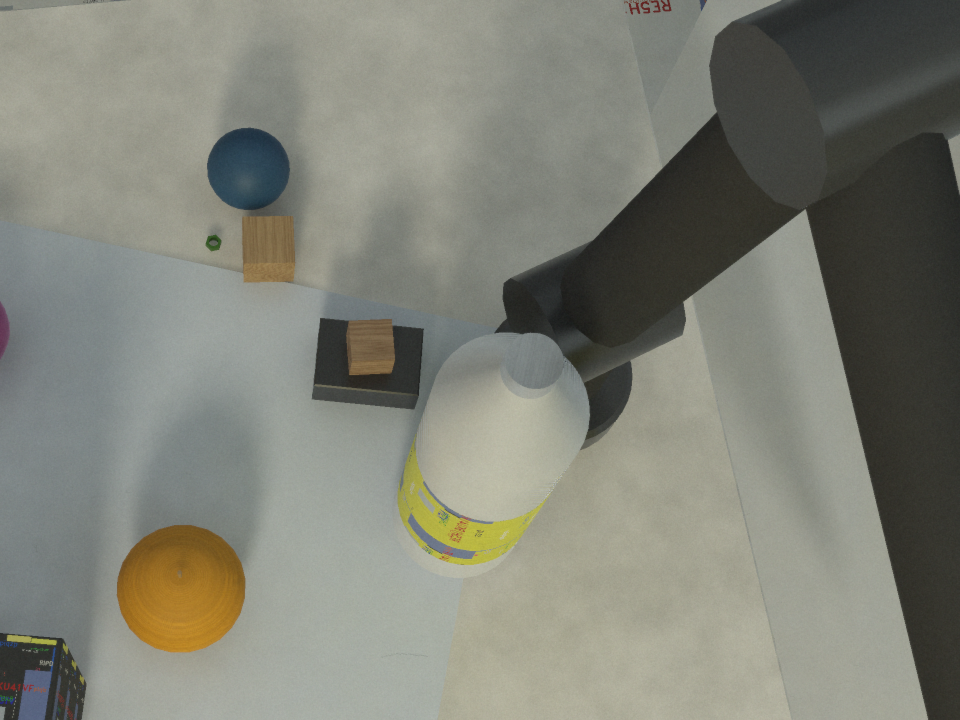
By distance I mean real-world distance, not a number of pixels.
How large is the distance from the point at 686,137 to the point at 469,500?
2.170 feet

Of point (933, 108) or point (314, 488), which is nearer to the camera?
point (933, 108)

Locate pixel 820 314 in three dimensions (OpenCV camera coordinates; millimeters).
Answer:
(254, -34, 1274)

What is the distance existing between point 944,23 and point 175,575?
58.9cm

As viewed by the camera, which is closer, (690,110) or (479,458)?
(479,458)

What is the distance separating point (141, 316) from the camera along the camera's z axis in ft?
3.810

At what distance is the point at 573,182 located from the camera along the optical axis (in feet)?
4.074

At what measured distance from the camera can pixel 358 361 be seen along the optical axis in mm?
1110

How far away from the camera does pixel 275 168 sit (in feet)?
3.805

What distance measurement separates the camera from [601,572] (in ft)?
3.765

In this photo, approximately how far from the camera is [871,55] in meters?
0.634

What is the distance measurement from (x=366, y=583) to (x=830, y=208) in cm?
54.1

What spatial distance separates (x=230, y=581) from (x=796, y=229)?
52.2 centimetres

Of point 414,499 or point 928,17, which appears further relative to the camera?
point 414,499

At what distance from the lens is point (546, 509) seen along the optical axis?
1.157 meters

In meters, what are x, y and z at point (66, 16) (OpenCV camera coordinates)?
(-0.298, -0.247, 1.230)

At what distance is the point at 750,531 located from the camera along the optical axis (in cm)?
149.2
